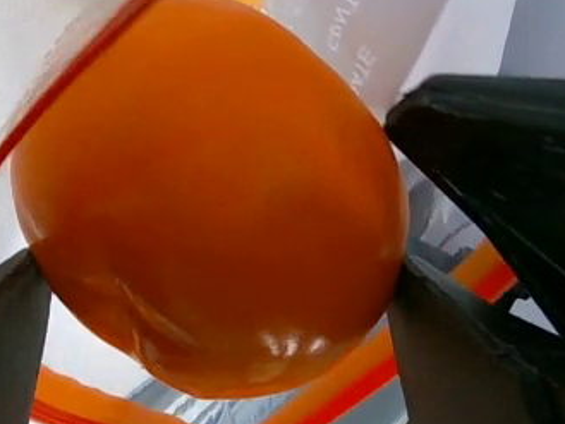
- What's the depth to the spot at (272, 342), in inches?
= 4.8
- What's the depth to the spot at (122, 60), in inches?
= 4.6
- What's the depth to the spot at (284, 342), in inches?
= 4.9
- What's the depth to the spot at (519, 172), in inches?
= 4.8
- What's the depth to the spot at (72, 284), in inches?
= 4.7
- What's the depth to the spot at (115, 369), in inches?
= 15.1
